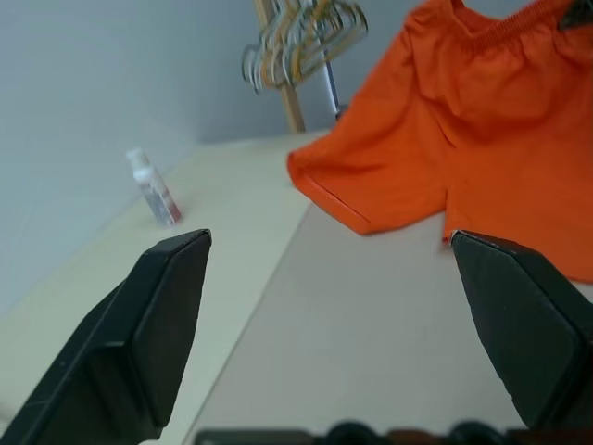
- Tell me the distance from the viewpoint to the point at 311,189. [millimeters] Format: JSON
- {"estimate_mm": 501}
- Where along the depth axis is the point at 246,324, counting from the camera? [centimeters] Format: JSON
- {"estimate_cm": 37.0}
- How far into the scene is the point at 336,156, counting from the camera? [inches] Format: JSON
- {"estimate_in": 19.5}
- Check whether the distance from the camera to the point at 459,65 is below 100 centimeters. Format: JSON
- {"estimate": true}
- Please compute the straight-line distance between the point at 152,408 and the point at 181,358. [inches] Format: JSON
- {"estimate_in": 0.5}
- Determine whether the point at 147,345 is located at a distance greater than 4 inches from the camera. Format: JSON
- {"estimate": false}
